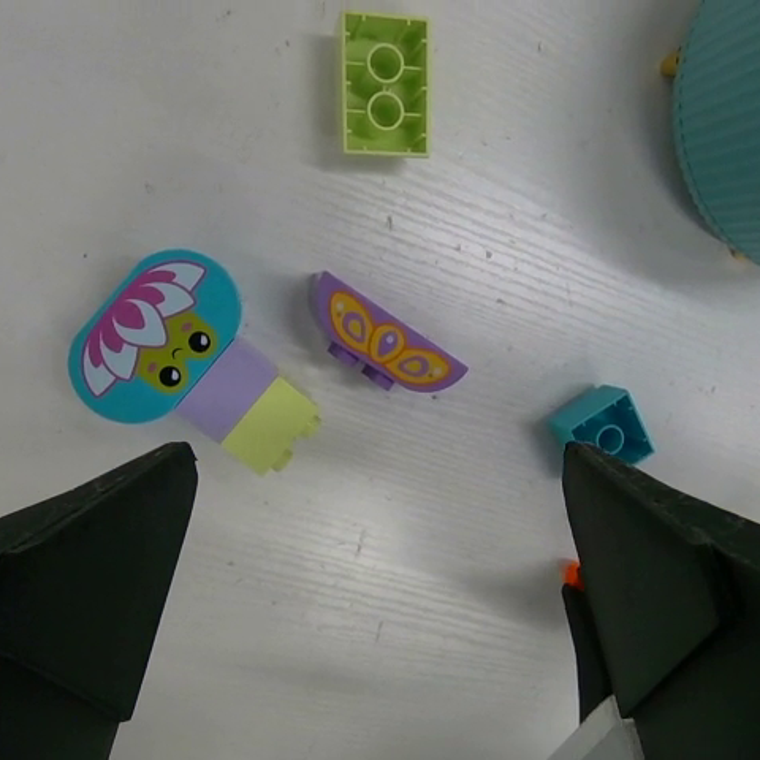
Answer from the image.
### If the small teal brick seen at (600, 418) were pushed sideways until it fit snugly against the purple brick seen at (241, 372), which way would it travel in the photo, left or right?
left

### From the camera's view, is the claim 'the small teal brick seen at (600, 418) is not right of the purple brick seen at (241, 372)' mistaken?
yes

### If you slide a card upward over the picture from the bottom, which of the lime green brick seen at (385, 48) or the purple brick seen at (241, 372) disappears sooner?
the purple brick

